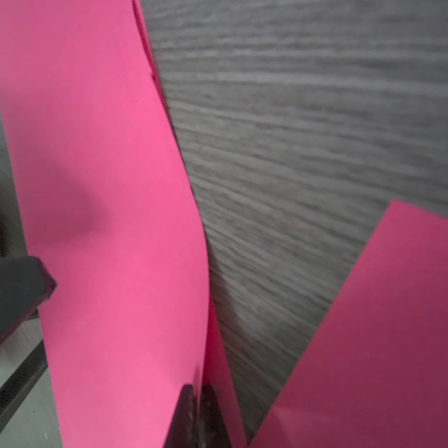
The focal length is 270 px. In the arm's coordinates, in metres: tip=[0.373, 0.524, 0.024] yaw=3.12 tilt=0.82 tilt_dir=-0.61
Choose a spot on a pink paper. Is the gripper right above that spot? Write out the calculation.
Pink paper: at (104, 210)
Spot straight below the gripper: (207, 398)
Offset right in the image ≈ -0.047 m
Offset up in the image ≈ 0.063 m
Image right, in the arm's axes = (cos(yaw), sin(yaw)) = (cos(3.12), sin(3.12)) = (-1.000, 0.022)
Image up, in the arm's axes = (-sin(yaw), cos(yaw)) = (-0.022, -1.000)
Move = offset right · image right + offset up · image up = -0.047 · (-1.000, 0.022) + 0.063 · (-0.022, -1.000) = (0.046, -0.064) m
New position = tip + move = (0.373, 0.524) + (0.046, -0.064) = (0.419, 0.460) m
Length of the move = √(0.046² + (-0.064)²) = 0.079 m
Lined up (within 0.02 m)? 0.079 ≥ 0.02, so no
